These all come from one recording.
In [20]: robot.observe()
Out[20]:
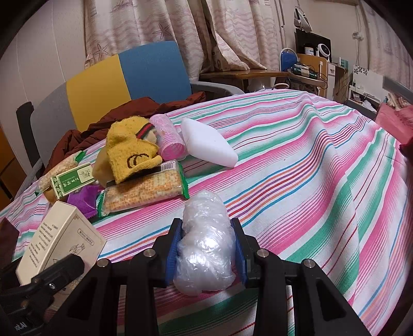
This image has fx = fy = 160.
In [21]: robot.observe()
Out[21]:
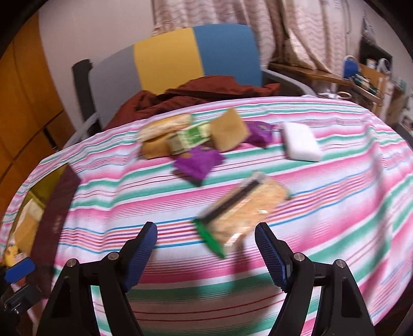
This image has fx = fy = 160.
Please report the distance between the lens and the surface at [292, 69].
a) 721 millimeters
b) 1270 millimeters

a

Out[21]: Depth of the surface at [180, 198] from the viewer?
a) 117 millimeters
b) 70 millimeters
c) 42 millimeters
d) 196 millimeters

d

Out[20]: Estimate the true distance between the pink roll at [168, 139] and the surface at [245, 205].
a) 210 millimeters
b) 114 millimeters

b

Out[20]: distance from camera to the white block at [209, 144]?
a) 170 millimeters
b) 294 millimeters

a

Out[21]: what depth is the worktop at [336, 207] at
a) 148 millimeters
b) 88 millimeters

a

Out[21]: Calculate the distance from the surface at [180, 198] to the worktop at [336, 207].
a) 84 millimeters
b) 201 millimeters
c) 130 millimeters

b

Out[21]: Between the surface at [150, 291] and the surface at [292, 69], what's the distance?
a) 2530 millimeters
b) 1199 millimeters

b

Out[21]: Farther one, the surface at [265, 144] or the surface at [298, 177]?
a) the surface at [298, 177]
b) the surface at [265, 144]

b

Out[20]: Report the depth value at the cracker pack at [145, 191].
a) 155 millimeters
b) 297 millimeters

a

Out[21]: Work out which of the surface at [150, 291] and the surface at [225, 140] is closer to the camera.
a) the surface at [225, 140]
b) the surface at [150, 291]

b

